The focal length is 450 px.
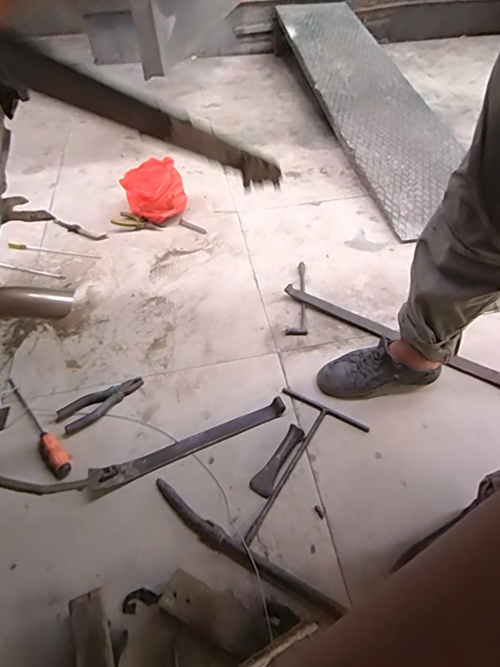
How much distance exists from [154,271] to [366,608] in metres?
1.168

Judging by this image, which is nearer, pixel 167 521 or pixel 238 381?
pixel 167 521

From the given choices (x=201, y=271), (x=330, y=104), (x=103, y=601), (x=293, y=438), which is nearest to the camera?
(x=103, y=601)

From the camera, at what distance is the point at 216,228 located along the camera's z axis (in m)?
1.366

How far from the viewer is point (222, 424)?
91.2 centimetres

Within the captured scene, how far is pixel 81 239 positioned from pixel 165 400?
656 millimetres

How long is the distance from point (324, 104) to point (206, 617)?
1.739m

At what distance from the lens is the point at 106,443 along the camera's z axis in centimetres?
91.3

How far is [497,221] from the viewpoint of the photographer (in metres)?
0.591

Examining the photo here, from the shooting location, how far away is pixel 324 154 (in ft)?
5.426

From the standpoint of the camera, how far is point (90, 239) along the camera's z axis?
136.4 centimetres

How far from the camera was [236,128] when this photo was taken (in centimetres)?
186.3

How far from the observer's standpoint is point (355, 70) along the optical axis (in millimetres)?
1876

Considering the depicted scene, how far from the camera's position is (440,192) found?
136.8 centimetres

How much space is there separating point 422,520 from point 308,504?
7.64 inches

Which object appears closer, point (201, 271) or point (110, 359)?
point (110, 359)

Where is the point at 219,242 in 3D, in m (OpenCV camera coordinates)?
(-0.086, -0.269, 1.320)

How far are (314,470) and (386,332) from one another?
38.1cm

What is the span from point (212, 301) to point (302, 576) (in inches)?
26.07

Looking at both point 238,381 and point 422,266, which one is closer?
point 422,266

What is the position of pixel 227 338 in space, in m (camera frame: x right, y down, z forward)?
(-0.050, 0.010, 1.072)

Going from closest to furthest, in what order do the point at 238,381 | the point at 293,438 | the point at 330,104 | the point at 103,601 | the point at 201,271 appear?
the point at 103,601
the point at 293,438
the point at 238,381
the point at 201,271
the point at 330,104

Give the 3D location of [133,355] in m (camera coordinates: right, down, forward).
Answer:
(-0.265, 0.048, 1.058)
